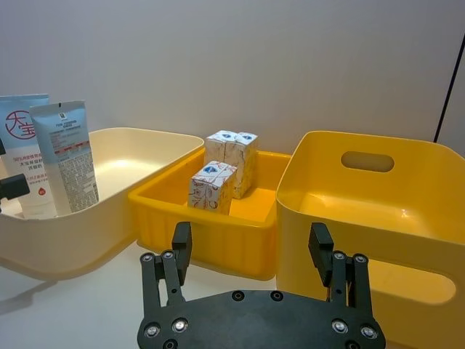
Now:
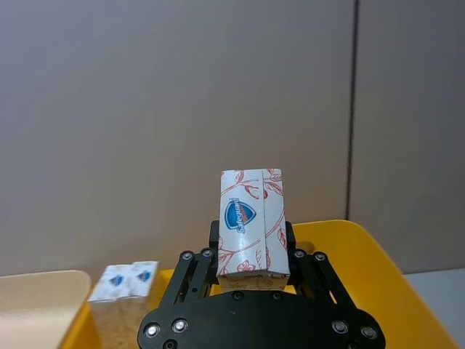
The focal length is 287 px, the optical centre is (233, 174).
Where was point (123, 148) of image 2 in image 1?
[259, 38]
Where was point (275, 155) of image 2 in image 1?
[380, 63]
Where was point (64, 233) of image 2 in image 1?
[197, 103]
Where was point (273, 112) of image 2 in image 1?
[388, 21]
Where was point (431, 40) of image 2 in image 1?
out of view
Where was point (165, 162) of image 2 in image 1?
[287, 55]
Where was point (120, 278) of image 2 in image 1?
[229, 135]
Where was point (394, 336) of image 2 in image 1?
[451, 228]
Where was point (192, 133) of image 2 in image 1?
[315, 32]
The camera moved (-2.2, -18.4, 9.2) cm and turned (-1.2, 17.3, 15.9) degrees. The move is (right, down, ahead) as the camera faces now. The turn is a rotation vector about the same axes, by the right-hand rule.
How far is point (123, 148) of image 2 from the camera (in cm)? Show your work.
In image 1: (259, 38)
Lens distortion: small
Corrected for the turn = (259, 38) rotated by (1.2, -17.3, -15.9) degrees = (131, 35)
Disparity in y = 35 - 148 = -113 px
Pixels from centre = 35 - 174 = -139 px
Depth = (focal length × move down - pixels from centre × move ahead) / disparity = (287 × (-18.4) - (-139) × 9.2) / (-113) = (-5280.8 - (-1278.8)) / (-113) = -4002 / (-113) = 35.4 cm
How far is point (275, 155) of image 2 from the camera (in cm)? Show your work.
In image 1: (380, 63)
Lens distortion: small
Corrected for the turn = (380, 63) rotated by (1.2, -17.3, -15.9) degrees = (252, 44)
Disparity in y = 44 - 155 = -111 px
Pixels from centre = 44 - 174 = -130 px
Depth = (focal length × move down - pixels from centre × move ahead) / disparity = (287 × (-18.4) - (-130) × 9.2) / (-111) = (-5280.8 - (-1196)) / (-111) = -4084.8 / (-111) = 36.8 cm
